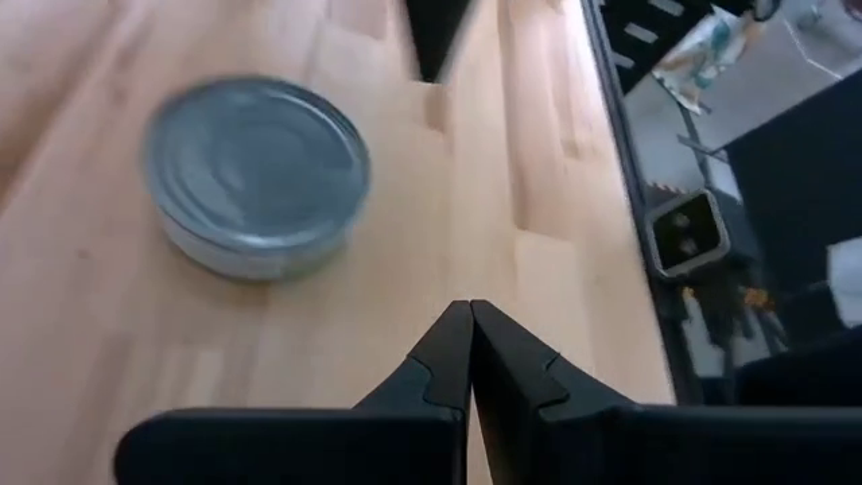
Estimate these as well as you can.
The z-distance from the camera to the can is 17.0 cm.
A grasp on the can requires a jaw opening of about 8.2 cm.
